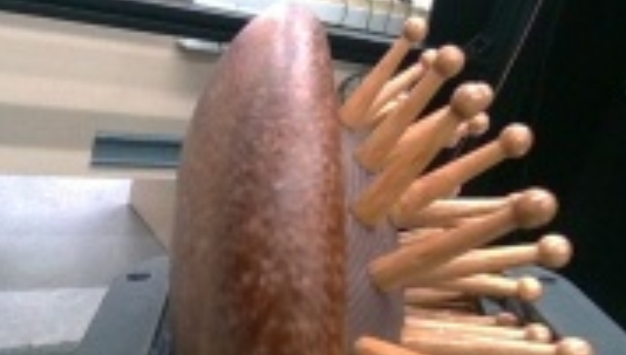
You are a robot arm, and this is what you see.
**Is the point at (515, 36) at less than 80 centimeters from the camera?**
no

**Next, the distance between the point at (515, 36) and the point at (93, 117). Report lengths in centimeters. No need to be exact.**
73 centimeters

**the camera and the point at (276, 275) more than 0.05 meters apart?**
yes

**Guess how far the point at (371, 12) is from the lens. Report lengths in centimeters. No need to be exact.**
151 centimeters

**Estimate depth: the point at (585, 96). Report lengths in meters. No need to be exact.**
1.41 meters

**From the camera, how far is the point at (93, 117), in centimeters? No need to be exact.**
135 centimeters

